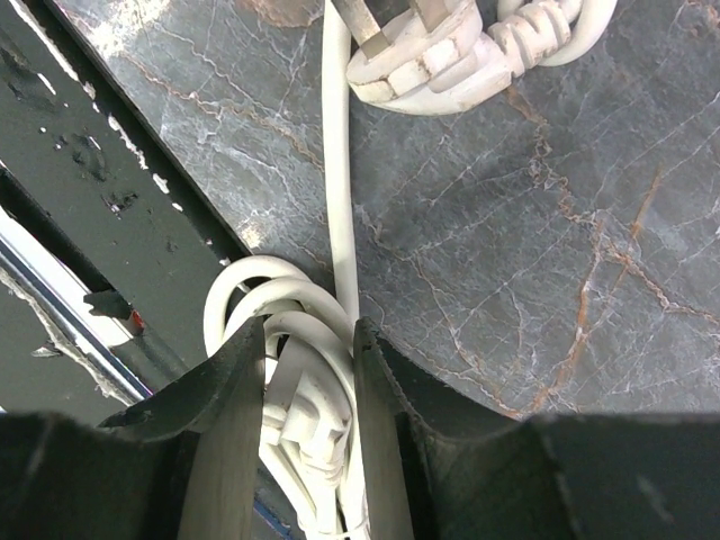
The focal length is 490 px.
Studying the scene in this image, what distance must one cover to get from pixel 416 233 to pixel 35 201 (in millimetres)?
123

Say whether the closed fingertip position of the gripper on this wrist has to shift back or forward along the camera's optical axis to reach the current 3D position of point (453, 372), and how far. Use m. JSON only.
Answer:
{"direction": "forward", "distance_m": 0.032}

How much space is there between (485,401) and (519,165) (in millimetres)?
88

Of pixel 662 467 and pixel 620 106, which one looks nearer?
pixel 662 467

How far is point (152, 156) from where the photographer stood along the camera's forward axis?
0.14 m

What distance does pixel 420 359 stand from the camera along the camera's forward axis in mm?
177

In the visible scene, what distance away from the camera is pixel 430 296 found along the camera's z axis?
6.56 inches

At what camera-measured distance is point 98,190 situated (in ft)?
0.48

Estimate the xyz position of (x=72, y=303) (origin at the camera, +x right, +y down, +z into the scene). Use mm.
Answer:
(-101, 12, 161)

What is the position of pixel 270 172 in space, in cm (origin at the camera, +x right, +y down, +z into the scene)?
(-2.7, -3.0, 14.7)

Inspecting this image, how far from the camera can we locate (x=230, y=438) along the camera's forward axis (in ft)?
0.26

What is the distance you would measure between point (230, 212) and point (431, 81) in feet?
0.24

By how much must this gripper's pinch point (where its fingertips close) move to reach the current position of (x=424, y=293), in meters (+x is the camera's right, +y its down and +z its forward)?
(0.037, -0.010, 0.017)

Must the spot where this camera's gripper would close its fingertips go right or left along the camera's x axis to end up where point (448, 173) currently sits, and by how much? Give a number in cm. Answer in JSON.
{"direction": "right", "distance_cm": 4.2}

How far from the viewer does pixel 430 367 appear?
17.9cm

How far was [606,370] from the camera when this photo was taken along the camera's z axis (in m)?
0.18

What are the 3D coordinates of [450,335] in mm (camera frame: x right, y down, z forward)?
(31, 23, 174)

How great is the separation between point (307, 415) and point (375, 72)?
101 millimetres

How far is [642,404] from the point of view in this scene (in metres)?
0.19

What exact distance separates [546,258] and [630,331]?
0.04 meters

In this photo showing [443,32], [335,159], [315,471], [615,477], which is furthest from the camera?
[315,471]

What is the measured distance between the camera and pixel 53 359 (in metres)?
0.17

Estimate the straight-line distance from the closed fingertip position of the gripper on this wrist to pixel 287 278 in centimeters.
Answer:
1.8

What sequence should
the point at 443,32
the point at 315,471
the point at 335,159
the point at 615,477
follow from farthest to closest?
the point at 315,471
the point at 335,159
the point at 443,32
the point at 615,477

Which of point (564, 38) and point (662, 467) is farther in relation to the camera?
point (564, 38)

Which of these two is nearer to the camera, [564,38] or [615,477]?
[615,477]
